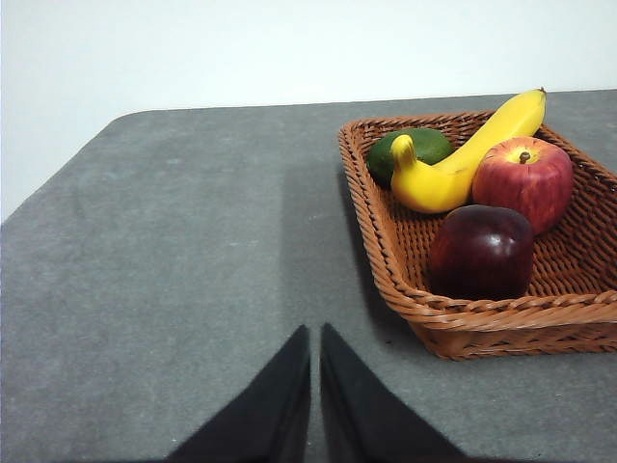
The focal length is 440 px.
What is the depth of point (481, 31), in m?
0.66
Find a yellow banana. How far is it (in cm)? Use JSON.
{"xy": [464, 159], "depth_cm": 37.0}
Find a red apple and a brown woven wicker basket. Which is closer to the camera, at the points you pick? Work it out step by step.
Red apple: pixel (523, 180), depth: about 30.9 cm
Brown woven wicker basket: pixel (406, 288), depth: about 22.0 cm
Depths: 22.0 < 30.9
Answer: brown woven wicker basket
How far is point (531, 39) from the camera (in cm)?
67.1
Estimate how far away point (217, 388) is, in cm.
25.0
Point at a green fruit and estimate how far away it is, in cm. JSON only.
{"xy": [432, 145], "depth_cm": 40.0}
